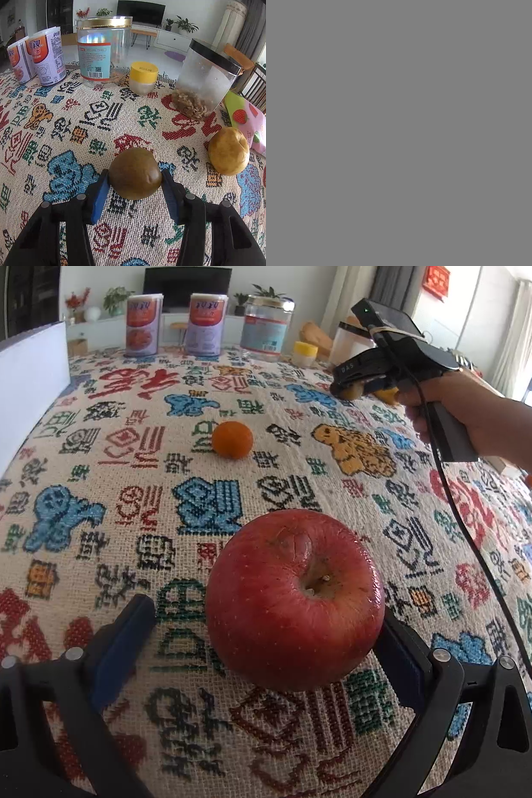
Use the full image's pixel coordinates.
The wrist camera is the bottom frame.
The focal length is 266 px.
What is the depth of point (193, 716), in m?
0.09
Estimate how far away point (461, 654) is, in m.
0.12
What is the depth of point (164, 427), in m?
0.21
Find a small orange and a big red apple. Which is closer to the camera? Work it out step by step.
Small orange: pixel (232, 439), depth: about 18.5 cm
Big red apple: pixel (296, 600), depth: about 7.7 cm
Comparison: 7.7 < 18.5
Closer: big red apple
